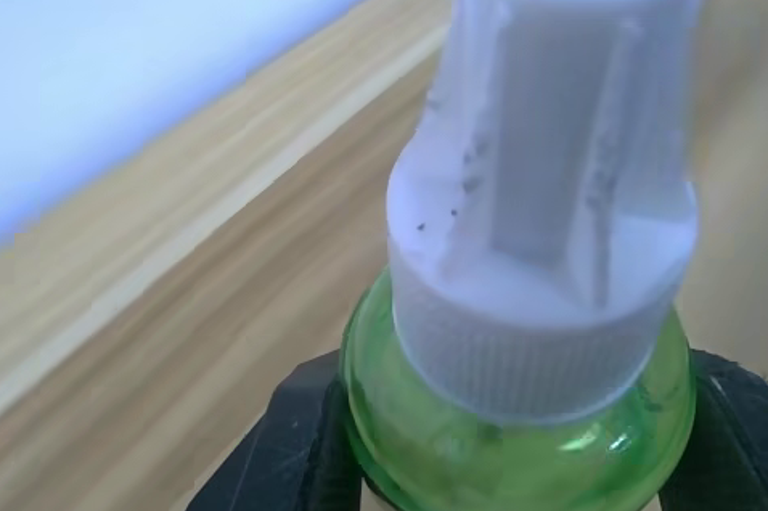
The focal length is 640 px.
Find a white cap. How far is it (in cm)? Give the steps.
Pixel: (510, 270)
Edge pixels: (395, 169), (687, 176)
Span in pixels = √((687 − 395)² + (176 − 169)²) = 292 px
Physical span ≈ 2.8 cm
Depth = focal length × physical span / span in pixels = 640 × 2.8 / 292 = 6.1 cm
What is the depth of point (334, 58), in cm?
30.6
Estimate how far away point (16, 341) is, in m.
0.19
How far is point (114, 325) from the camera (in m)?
0.20
